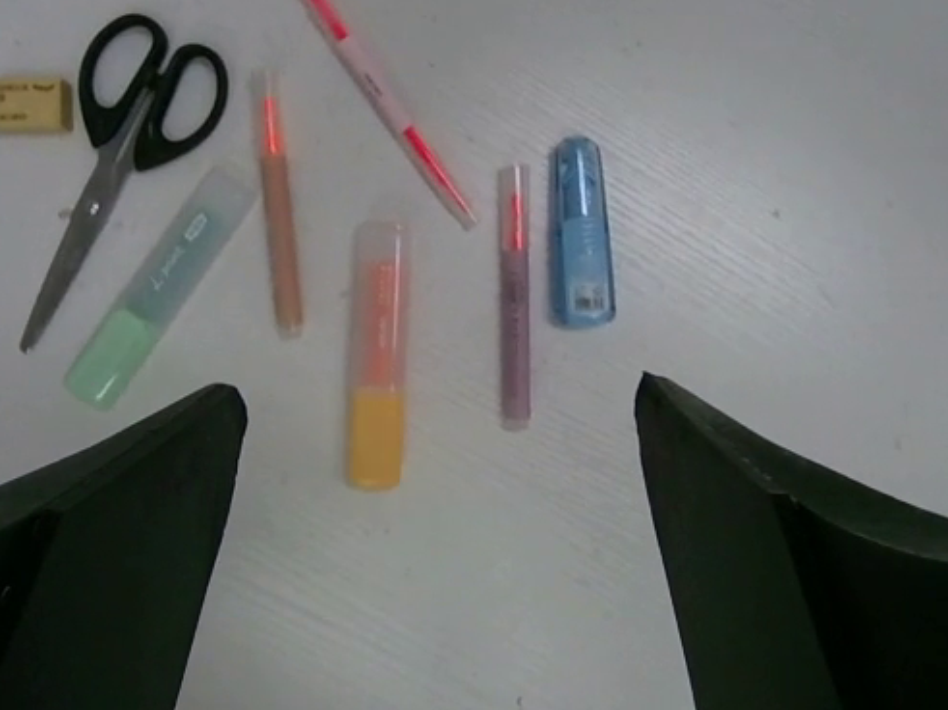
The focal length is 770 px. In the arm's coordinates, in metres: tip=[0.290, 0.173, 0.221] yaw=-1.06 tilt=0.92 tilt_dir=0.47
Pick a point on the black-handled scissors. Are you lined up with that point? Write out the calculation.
Black-handled scissors: at (128, 139)
Where the gripper would land if lowered straight down: (429, 361)
Gap right in the image ≈ -0.132 m
Gap up in the image ≈ 0.099 m
Image right, in the arm's axes = (cos(yaw), sin(yaw)) = (cos(-1.06), sin(-1.06)) = (0.489, -0.872)
Image up, in the arm's axes = (-sin(yaw), cos(yaw)) = (0.872, 0.489)
Move = gap right × image right + gap up × image up = -0.132 × (0.489, -0.872) + 0.099 × (0.872, 0.489) = (0.022, 0.164) m
New position = tip + move = (0.290, 0.173) + (0.022, 0.164) = (0.312, 0.337) m
Length of the move = √(0.022² + 0.164²) = 0.165 m
Lined up (within 0.02 m)? 0.165 ≥ 0.02, so no
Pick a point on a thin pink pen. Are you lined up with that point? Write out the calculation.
Thin pink pen: at (348, 47)
Where the gripper would land if lowered straight down: (429, 361)
Gap right in the image ≈ -0.035 m
Gap up in the image ≈ 0.140 m
Image right, in the arm's axes = (cos(yaw), sin(yaw)) = (cos(-1.06), sin(-1.06)) = (0.489, -0.872)
Image up, in the arm's axes = (-sin(yaw), cos(yaw)) = (0.872, 0.489)
Move = gap right × image right + gap up × image up = -0.035 × (0.489, -0.872) + 0.140 × (0.872, 0.489) = (0.105, 0.099) m
New position = tip + move = (0.290, 0.173) + (0.105, 0.099) = (0.395, 0.272) m
Length of the move = √(0.105² + 0.099²) = 0.144 m
Lined up (within 0.02 m)? 0.144 ≥ 0.02, so no
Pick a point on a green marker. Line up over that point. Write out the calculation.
Green marker: at (180, 259)
Where the gripper would land if lowered straight down: (429, 361)
Gap right in the image ≈ -0.106 m
Gap up in the image ≈ 0.046 m
Image right, in the arm's axes = (cos(yaw), sin(yaw)) = (cos(-1.06), sin(-1.06)) = (0.489, -0.872)
Image up, in the arm's axes = (-sin(yaw), cos(yaw)) = (0.872, 0.489)
Move = gap right × image right + gap up × image up = -0.106 × (0.489, -0.872) + 0.046 × (0.872, 0.489) = (-0.012, 0.115) m
New position = tip + move = (0.290, 0.173) + (-0.012, 0.115) = (0.278, 0.288) m
Length of the move = √((-0.012)² + 0.115²) = 0.116 m
Lined up to begin with (within 0.02 m)? 0.116 ≥ 0.02, so no
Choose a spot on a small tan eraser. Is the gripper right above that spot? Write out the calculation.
Small tan eraser: at (22, 105)
Where the gripper would land if lowered straight down: (429, 361)
Gap right in the image ≈ -0.174 m
Gap up in the image ≈ 0.113 m
Image right, in the arm's axes = (cos(yaw), sin(yaw)) = (cos(-1.06), sin(-1.06)) = (0.489, -0.872)
Image up, in the arm's axes = (-sin(yaw), cos(yaw)) = (0.872, 0.489)
Move = gap right × image right + gap up × image up = -0.174 × (0.489, -0.872) + 0.113 × (0.872, 0.489) = (0.013, 0.207) m
New position = tip + move = (0.290, 0.173) + (0.013, 0.207) = (0.303, 0.380) m
Length of the move = √(0.013² + 0.207²) = 0.207 m
Lined up (within 0.02 m)? 0.207 ≥ 0.02, so no
